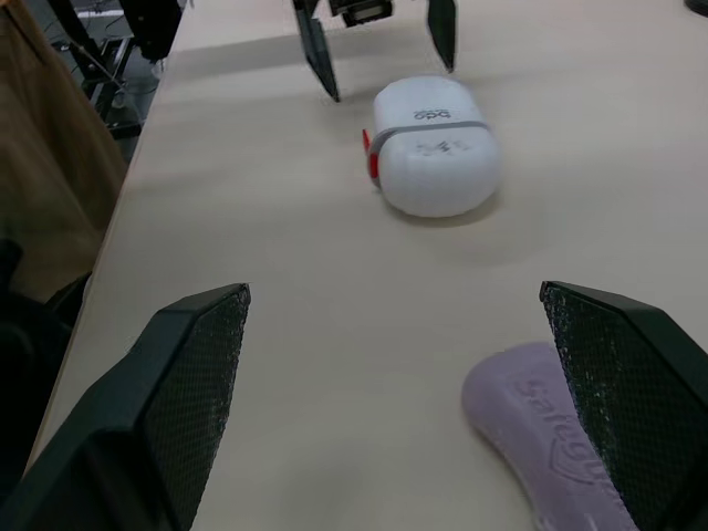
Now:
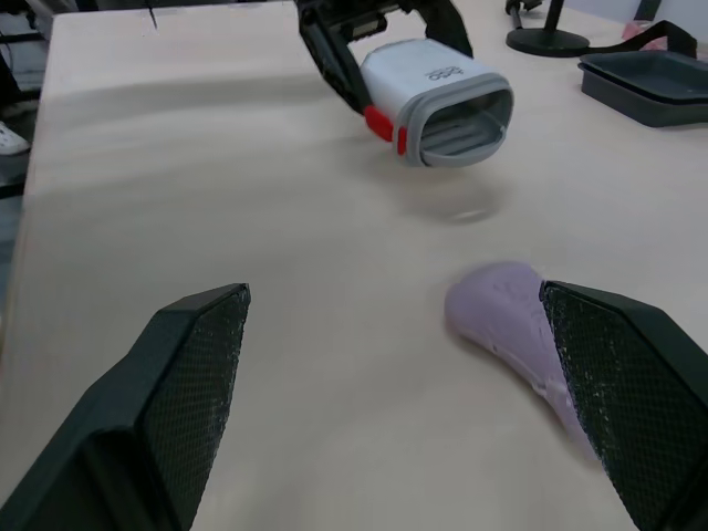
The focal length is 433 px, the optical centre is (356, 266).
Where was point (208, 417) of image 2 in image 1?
on the gripper
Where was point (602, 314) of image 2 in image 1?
on the gripper
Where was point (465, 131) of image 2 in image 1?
moved
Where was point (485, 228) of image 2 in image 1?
hidden
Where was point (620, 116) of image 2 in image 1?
out of view
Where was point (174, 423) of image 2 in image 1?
on the gripper
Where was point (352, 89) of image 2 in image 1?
moved
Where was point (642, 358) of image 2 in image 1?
on the gripper
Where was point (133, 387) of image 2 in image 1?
on the gripper
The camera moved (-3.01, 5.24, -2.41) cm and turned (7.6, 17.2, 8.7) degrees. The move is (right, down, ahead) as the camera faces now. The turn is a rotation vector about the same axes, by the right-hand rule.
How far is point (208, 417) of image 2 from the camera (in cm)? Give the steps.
Same point in image 1: it moves with the camera, so can't triangulate
Depth by eye ~ 7.5 cm
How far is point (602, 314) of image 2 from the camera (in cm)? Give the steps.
Same point in image 1: it moves with the camera, so can't triangulate
Depth by eye ~ 7.8 cm
